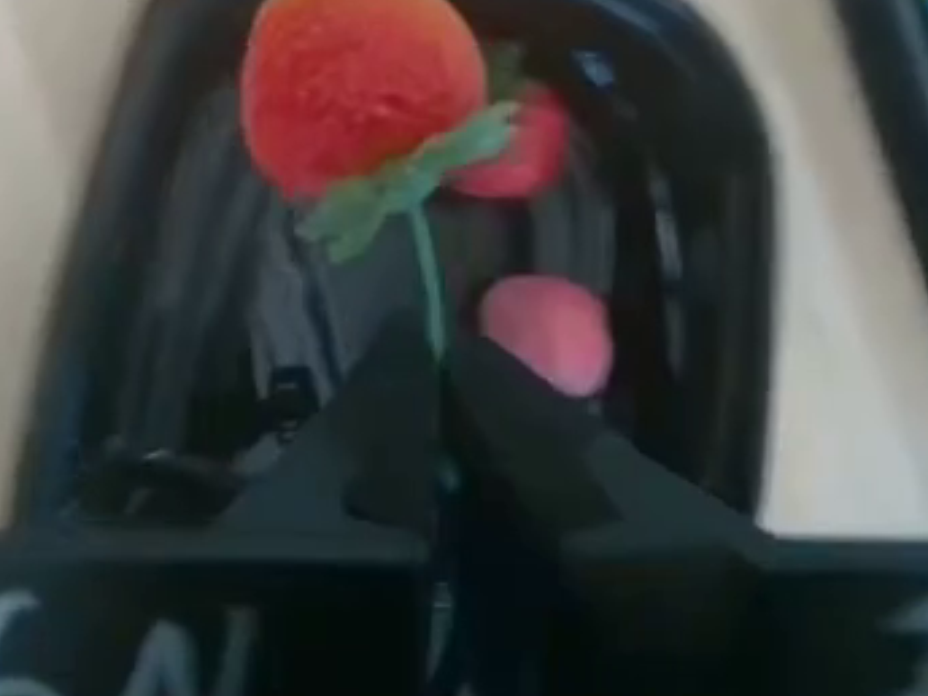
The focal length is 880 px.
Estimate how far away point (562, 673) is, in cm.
6.1
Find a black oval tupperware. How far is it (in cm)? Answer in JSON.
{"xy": [214, 325], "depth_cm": 18.5}
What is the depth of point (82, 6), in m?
0.21
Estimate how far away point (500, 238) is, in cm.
22.3
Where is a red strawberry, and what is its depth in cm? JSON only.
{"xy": [527, 171], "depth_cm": 21.7}
